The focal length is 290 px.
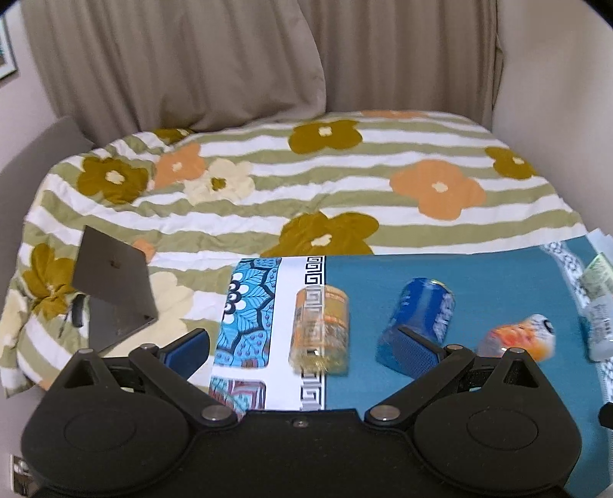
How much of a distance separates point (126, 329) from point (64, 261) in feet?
1.244

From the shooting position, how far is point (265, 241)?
69.7 centimetres

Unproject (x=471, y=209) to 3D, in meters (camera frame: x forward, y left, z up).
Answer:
(0.672, -0.467, 0.155)

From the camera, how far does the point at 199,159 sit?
0.979 meters

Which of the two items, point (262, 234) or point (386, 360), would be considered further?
point (262, 234)

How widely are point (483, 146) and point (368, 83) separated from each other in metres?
0.594

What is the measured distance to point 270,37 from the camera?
0.865 meters

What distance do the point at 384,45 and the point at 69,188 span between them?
139.4 cm

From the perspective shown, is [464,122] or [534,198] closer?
[534,198]

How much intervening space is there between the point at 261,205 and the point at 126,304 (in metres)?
0.452

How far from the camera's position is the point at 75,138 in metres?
1.008

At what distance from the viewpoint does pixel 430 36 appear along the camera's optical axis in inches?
34.25

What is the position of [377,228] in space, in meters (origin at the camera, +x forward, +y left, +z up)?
(0.669, -0.186, 0.090)

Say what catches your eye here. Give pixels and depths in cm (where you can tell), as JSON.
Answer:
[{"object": "grey folded stand", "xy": [114, 283], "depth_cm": 54.3}, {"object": "striped flowered quilt", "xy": [306, 184], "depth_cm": 81.9}, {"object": "orange cup", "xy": [517, 337], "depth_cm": 21.9}, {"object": "clear yellow cup", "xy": [320, 329]}, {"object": "blue cup", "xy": [417, 318], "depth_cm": 25.3}]

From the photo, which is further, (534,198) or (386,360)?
(534,198)

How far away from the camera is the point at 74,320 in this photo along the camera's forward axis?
0.588 metres

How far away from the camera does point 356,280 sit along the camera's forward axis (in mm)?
362

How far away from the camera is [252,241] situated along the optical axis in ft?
2.289
